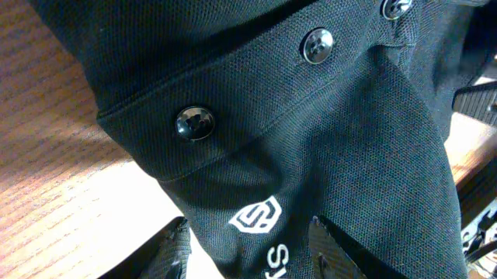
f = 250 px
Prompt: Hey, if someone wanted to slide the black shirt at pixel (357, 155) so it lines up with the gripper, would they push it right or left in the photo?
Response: left

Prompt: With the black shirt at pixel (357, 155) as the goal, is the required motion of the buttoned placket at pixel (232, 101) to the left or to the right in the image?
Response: right

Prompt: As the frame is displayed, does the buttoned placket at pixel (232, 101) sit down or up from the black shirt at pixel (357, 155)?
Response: up

